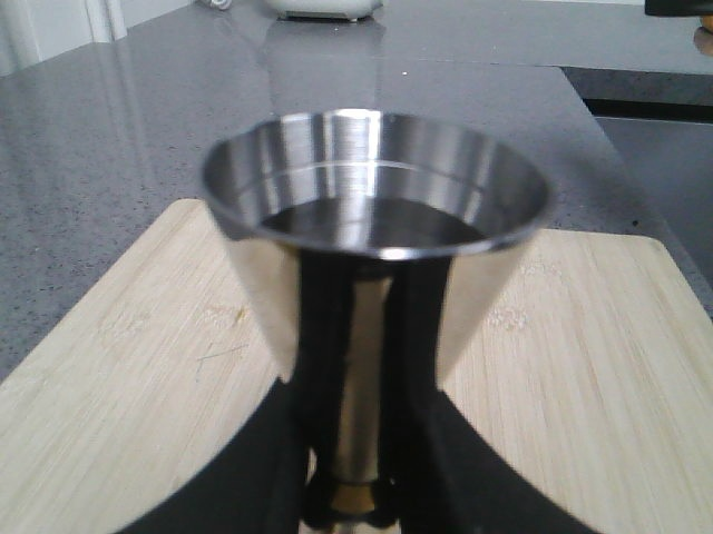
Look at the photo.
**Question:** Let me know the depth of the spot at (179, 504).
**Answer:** 6.3 centimeters

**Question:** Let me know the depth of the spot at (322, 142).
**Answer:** 9.5 centimeters

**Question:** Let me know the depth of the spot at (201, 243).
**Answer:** 29.0 centimeters

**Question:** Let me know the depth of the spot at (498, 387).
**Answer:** 20.5 centimeters

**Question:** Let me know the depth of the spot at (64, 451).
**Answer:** 17.9 centimeters

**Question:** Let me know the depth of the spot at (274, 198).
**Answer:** 9.3 centimeters

